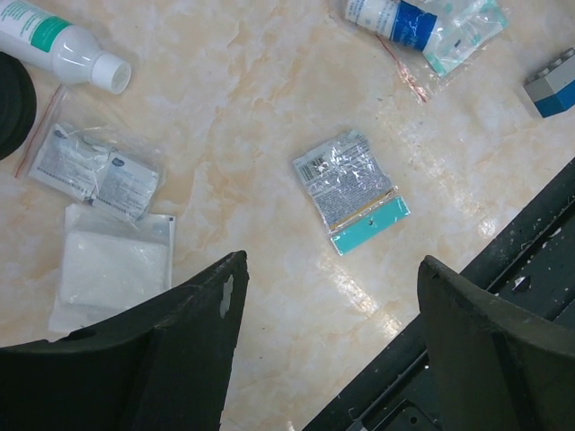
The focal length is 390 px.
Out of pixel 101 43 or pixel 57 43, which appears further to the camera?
pixel 101 43

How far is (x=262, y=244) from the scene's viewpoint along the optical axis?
360 millimetres

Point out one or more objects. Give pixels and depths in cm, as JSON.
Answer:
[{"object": "teal-edged sachet", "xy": [350, 190], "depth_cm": 35.0}, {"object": "white bottle", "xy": [49, 40], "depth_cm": 30.9}]

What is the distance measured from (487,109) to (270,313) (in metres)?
0.288

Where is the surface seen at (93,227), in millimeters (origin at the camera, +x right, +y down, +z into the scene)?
(-167, 11, 356)

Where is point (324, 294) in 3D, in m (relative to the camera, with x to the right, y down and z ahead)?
(0.036, 0.074, 0.363)

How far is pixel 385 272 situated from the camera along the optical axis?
0.363m

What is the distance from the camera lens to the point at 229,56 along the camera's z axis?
1.168 feet

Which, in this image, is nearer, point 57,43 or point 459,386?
point 459,386

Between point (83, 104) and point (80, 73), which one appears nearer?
point (80, 73)

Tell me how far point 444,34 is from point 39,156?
1.232 feet

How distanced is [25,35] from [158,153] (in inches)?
4.83

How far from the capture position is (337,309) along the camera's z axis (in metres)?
0.363

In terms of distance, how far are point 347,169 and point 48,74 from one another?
27.0 cm

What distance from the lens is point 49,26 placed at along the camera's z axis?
311mm

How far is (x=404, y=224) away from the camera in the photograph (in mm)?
363

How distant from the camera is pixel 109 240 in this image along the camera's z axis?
34.6 centimetres

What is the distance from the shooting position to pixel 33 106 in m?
0.351
